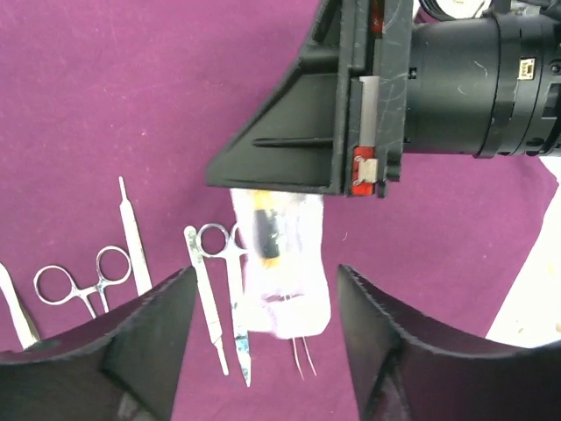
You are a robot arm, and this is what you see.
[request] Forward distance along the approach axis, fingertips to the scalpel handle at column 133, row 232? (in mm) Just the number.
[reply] 80
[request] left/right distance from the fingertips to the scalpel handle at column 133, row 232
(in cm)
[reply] 10.6 to the left
